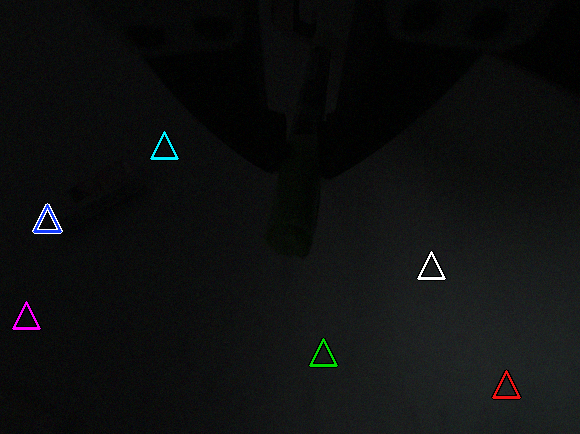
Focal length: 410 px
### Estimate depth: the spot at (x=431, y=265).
It's roughly 22.5cm from the lens.

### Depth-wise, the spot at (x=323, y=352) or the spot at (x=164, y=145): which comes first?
The spot at (x=323, y=352) is nearer the lens.

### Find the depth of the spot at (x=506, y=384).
Depth: 20.8cm.

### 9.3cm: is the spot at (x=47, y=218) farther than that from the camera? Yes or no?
Yes

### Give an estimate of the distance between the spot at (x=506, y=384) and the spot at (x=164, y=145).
22.9cm or so.

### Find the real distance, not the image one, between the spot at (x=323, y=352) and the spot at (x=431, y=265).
Roughly 7.5cm in a straight line.

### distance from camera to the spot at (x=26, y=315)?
The spot at (x=26, y=315) sits about 22.6cm away.

